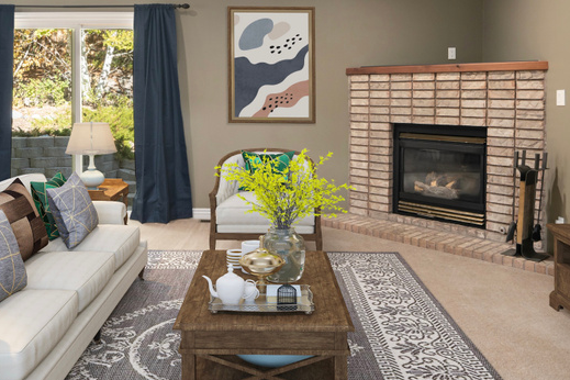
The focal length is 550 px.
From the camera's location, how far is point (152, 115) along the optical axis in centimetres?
568

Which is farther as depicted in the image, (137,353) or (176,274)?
(176,274)

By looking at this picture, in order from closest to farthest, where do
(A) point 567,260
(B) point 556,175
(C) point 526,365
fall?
(C) point 526,365, (A) point 567,260, (B) point 556,175

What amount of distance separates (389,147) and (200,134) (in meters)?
1.98

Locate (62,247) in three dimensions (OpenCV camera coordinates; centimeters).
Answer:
(-135, 34, 335)

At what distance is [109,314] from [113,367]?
44 cm

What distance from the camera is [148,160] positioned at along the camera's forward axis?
5.75 m

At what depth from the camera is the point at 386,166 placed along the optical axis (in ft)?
18.4

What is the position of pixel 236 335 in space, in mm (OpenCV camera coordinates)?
(-196, 566, 2276)

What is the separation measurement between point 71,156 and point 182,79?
151 cm

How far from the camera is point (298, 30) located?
569cm

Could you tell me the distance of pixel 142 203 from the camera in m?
5.79

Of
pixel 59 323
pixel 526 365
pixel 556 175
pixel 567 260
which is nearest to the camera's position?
pixel 59 323

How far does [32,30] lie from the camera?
224 inches

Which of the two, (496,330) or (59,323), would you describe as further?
(496,330)

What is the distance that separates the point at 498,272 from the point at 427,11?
2883mm

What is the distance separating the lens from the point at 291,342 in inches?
90.2

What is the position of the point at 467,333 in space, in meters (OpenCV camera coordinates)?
(1.01, 0.78, 3.25)

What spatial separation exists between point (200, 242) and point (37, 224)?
6.76 feet

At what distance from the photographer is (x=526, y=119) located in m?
4.73

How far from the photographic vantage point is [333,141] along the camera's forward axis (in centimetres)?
587

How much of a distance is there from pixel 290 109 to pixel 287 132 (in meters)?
0.25

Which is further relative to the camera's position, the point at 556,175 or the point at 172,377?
the point at 556,175
